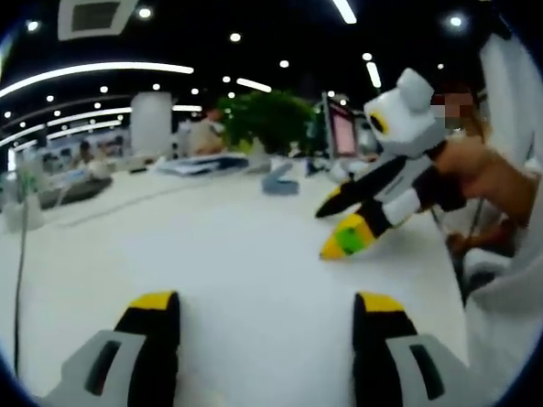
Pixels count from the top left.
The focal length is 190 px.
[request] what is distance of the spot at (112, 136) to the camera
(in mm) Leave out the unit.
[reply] 3554
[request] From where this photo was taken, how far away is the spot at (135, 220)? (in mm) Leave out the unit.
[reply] 236
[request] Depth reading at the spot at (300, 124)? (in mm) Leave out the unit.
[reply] 558
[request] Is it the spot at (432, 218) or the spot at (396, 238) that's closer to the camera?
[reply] spot at (396, 238)
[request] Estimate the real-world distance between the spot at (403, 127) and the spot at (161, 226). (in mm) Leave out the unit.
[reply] 293
